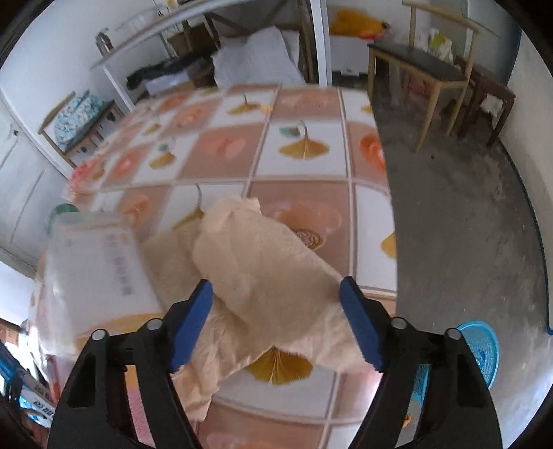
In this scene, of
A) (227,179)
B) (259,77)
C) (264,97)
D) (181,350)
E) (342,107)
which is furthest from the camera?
(259,77)

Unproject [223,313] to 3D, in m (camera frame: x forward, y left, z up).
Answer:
(0.136, 0.035, -0.059)

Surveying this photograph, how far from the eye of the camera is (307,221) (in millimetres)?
176

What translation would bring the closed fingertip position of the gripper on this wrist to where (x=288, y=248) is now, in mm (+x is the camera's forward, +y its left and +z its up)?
(2, -8, 24)

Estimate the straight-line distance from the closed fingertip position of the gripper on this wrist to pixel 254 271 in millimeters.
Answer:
16

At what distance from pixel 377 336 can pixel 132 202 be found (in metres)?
0.29

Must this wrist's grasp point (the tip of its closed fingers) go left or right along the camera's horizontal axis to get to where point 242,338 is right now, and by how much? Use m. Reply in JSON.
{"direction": "left", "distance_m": 0.022}

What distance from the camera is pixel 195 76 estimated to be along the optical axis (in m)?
0.91

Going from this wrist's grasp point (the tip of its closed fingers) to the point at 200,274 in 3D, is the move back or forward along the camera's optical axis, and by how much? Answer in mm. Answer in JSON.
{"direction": "forward", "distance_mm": 30}

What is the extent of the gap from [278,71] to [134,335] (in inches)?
54.88

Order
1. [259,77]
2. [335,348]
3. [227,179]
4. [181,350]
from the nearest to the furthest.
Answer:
[181,350] < [335,348] < [227,179] < [259,77]

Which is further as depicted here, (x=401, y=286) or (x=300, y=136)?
(x=401, y=286)

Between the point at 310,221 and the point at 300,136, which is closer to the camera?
the point at 310,221

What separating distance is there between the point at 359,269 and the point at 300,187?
91 millimetres

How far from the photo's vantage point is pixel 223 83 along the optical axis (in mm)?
1010

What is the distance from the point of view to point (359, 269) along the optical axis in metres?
0.15

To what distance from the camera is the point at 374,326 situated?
0.07m

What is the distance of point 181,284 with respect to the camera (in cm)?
16.0

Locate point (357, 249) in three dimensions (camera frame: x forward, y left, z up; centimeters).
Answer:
(15.7, -6.5, -1.7)

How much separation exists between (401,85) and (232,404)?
4.695 ft

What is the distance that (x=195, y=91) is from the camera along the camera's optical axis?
0.38 metres

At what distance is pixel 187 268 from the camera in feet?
0.54

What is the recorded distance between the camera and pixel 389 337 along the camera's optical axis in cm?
6.5

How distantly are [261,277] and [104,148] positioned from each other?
1.708 ft

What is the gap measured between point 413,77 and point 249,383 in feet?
4.62

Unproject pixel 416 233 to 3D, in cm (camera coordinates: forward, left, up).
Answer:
(61.9, -49.3, -1.8)

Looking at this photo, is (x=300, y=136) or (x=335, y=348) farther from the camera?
(x=300, y=136)
